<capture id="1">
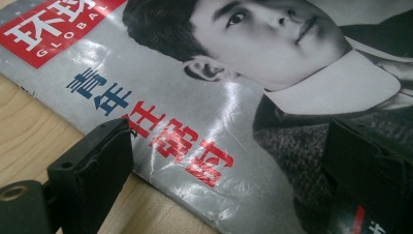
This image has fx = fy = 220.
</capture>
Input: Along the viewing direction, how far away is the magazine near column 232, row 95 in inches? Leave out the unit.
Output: 4.6
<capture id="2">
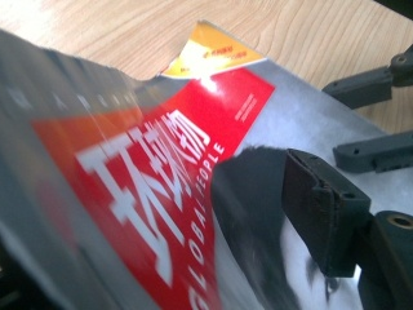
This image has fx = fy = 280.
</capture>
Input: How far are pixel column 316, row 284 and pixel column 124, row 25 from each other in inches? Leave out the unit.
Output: 7.9
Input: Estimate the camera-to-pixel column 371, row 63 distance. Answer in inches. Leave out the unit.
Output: 9.2
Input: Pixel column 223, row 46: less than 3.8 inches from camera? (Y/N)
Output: N
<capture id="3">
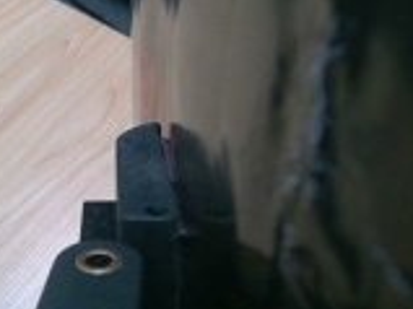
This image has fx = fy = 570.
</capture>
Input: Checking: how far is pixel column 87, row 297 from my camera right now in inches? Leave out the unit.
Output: 2.6
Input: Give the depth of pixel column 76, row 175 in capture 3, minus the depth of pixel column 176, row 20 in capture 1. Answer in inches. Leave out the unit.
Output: 9.8
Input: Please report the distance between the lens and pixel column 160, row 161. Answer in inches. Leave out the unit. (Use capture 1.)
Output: 3.9
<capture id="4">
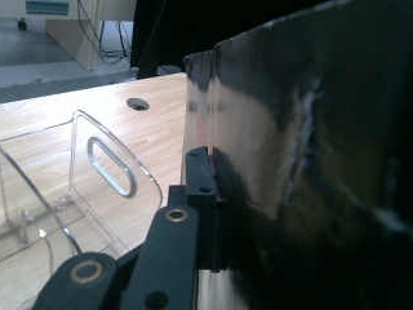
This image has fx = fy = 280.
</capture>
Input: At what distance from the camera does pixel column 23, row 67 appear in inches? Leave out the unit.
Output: 59.6
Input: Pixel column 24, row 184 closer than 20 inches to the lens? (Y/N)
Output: Y
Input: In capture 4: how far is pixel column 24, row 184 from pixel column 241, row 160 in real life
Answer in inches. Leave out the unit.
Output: 8.7
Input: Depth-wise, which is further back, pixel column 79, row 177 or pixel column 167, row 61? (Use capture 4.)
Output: pixel column 167, row 61
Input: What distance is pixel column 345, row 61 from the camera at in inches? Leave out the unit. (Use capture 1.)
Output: 4.9
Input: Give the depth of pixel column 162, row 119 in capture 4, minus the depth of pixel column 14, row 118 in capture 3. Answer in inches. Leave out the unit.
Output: 7.0
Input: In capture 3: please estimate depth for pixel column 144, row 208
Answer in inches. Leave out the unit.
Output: 3.4
